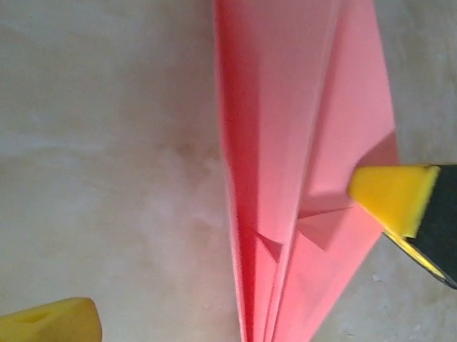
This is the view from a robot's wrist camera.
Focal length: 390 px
Prompt: I need to know whether the salmon-pink paper plane at pixel (303, 87) is less than 17 cm from the hand's fingertips.
(a) Yes (b) No
Response: (a)

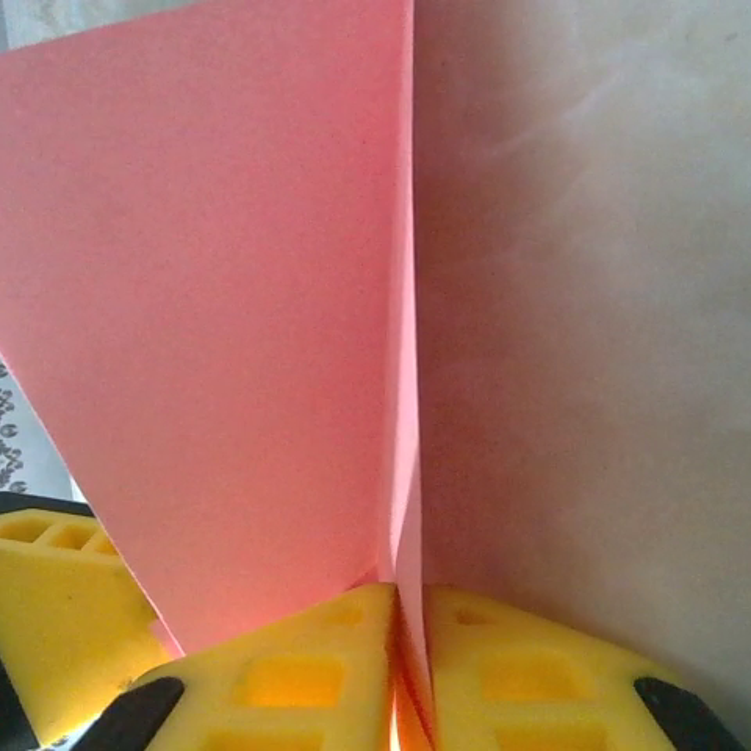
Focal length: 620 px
Prompt: I need to know whether the pink paper at pixel (161, 202) is less than 4 cm from the hand's fingertips.
(a) No (b) Yes
Response: (a)

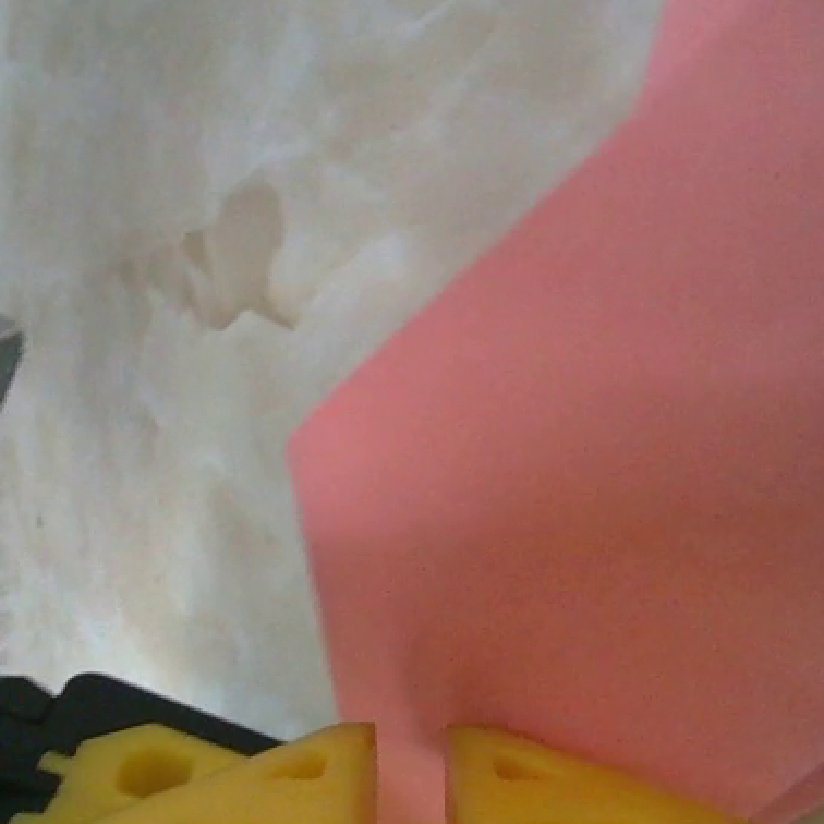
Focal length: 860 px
Prompt: I need to know whether the pink paper at pixel (716, 498) is less than 2 cm from the hand's fingertips.
(a) Yes (b) No
Response: (b)

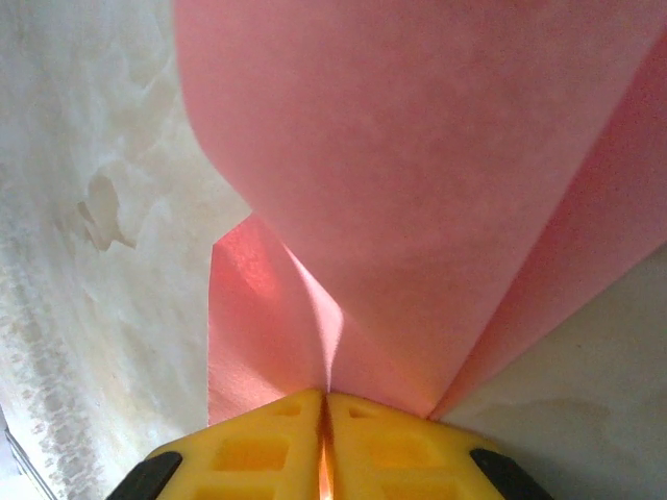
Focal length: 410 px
Prompt: I need to know whether the pink paper at pixel (409, 140) is less than 3 cm from the hand's fingertips.
(a) No (b) Yes
Response: (a)

